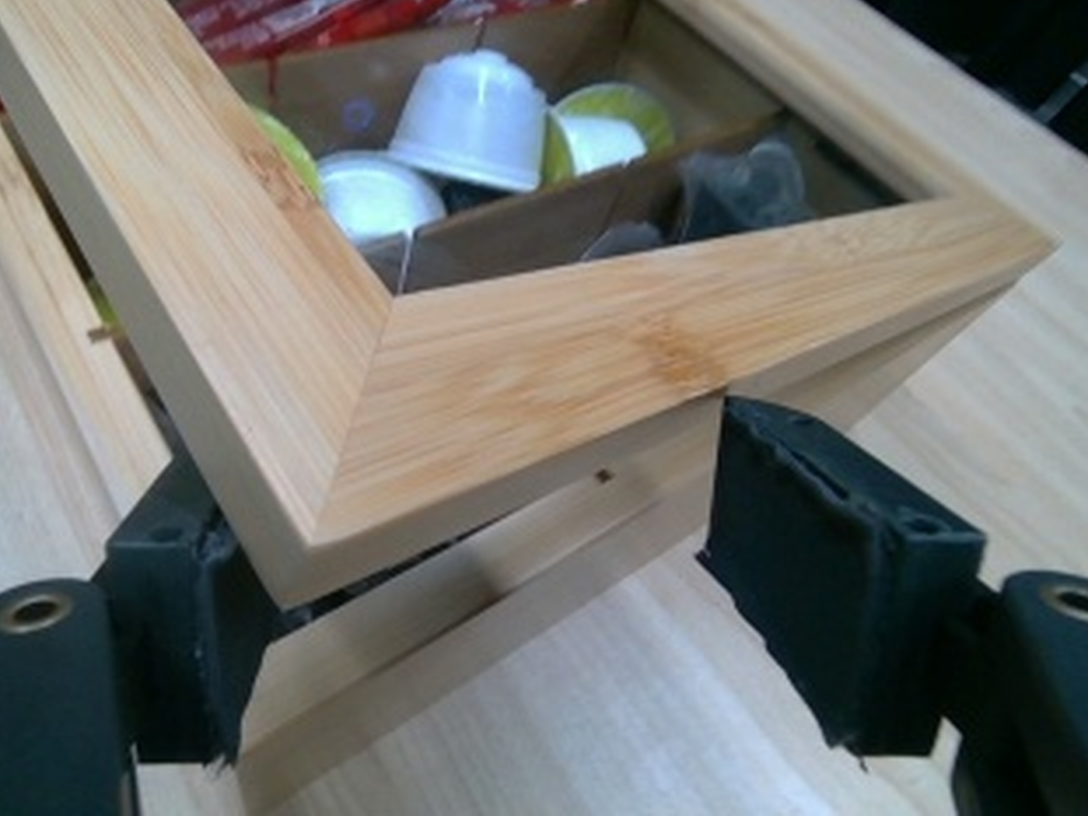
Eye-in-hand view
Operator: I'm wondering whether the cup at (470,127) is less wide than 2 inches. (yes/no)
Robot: Yes
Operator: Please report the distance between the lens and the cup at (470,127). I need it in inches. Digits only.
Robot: 8.3
